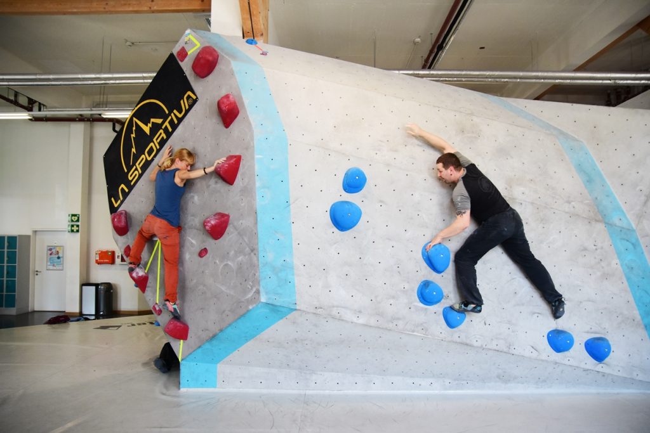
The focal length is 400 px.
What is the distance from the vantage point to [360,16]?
6.69 m

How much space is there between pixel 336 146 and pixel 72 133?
30.0 ft

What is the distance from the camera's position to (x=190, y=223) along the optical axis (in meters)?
3.41

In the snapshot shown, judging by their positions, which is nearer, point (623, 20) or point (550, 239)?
point (550, 239)

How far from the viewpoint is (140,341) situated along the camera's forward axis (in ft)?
17.1

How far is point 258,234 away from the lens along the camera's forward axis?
116 inches

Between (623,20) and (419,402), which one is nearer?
(419,402)

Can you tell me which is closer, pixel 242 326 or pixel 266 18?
pixel 242 326

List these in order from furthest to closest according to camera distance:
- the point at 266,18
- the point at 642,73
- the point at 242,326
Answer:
the point at 642,73
the point at 266,18
the point at 242,326

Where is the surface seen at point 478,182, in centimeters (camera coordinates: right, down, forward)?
(122, -27, 317)

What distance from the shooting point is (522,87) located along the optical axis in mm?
8922

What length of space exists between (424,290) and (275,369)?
143 centimetres

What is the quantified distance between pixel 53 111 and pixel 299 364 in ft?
25.7

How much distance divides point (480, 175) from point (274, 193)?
65.0 inches

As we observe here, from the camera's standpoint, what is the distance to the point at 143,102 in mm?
3723

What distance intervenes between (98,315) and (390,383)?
8225 millimetres

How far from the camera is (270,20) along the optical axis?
21.4 feet

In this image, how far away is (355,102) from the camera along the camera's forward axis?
330 centimetres

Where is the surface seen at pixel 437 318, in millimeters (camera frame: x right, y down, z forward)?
(916, 831, 3240)

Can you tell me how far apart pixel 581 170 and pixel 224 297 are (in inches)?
131

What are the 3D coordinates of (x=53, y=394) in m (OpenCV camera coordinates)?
(-2.23, 1.46, 3.28)

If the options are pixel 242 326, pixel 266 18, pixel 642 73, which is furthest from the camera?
pixel 642 73

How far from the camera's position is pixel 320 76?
3340 millimetres
